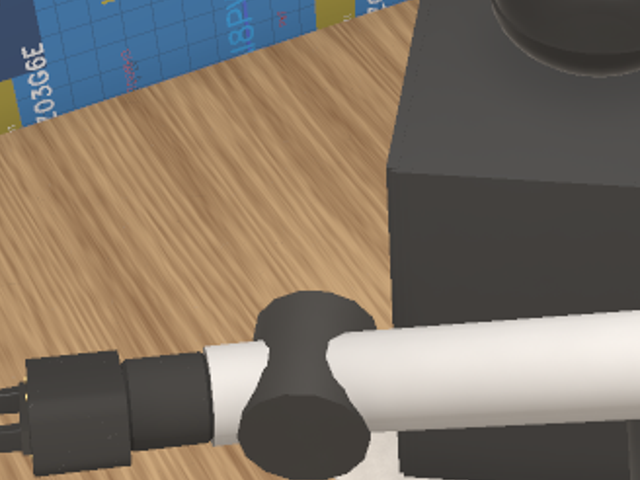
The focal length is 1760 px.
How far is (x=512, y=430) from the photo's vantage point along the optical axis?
1.34 metres

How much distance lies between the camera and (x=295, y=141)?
5.599 ft

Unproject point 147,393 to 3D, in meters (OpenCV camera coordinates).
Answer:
(-0.113, 0.100, 1.176)

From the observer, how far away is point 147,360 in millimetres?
1197

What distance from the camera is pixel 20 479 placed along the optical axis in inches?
55.88

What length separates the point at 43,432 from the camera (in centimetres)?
114.5

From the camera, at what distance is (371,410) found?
1.17 metres

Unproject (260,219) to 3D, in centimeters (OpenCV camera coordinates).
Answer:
(-5.4, -1.9, 162.7)

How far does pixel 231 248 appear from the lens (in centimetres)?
160.0

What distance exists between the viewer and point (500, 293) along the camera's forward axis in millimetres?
1241

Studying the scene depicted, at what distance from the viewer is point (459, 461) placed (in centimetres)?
137.1
